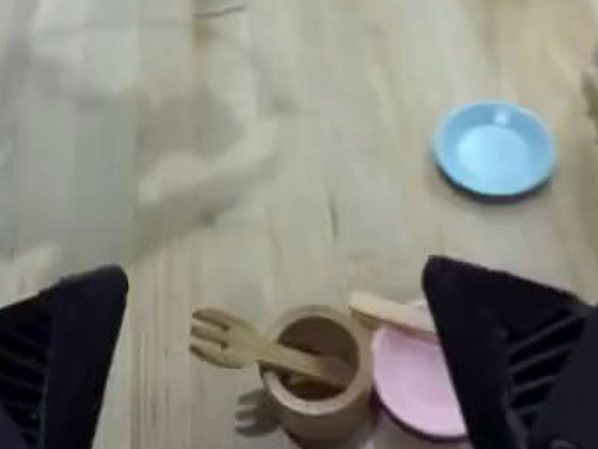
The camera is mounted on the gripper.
the fork observed depth ... 0.32 m.
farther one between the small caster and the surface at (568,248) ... Not in the image.
estimated 3D distance, the surface at (91,11) to the surface at (225,24) ... 0.12 m.
pixel of the container ... (317,392)
pink plate position in the image ... (419,387)
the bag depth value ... Can't see any bag.
